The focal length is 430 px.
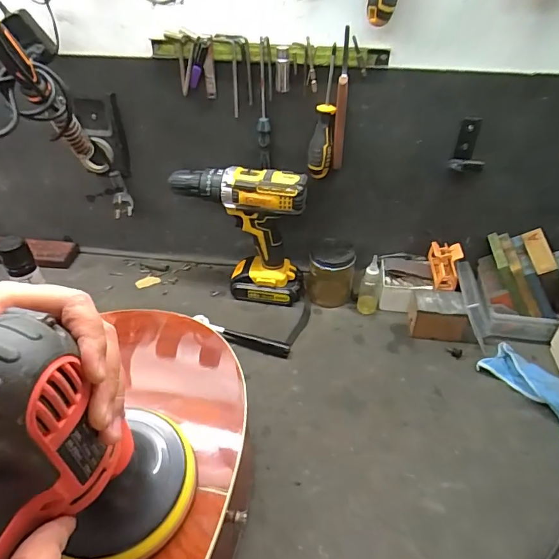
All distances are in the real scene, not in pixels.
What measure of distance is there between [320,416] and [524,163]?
0.43m

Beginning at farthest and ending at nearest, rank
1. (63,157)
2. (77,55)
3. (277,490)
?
1. (63,157)
2. (77,55)
3. (277,490)

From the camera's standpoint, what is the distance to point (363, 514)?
0.45m

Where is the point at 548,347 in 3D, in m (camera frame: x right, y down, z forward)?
(0.390, 0.098, 0.622)

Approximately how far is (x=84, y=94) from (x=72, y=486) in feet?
1.85

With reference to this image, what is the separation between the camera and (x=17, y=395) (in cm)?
18.1

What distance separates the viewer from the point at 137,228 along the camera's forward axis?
0.76 metres

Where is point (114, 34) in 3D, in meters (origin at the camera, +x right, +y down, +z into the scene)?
(-0.220, -0.327, 0.579)

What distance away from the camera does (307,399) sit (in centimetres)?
55.8

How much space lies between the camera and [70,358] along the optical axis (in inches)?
8.12

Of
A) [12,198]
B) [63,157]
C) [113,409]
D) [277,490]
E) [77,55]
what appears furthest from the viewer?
[12,198]

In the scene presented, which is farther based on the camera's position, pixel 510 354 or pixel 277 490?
pixel 510 354

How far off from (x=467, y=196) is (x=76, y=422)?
1.911ft

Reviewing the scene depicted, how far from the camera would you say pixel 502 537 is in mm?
424

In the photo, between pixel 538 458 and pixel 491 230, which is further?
pixel 491 230

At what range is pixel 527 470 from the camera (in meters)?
0.48

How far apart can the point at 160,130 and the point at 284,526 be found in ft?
1.76

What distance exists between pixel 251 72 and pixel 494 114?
318mm

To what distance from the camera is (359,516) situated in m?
0.45

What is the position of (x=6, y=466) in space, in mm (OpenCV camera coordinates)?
(-119, 81, 187)

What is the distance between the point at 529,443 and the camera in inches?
19.73

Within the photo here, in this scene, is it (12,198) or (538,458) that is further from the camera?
(12,198)

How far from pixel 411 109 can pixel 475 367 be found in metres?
0.35
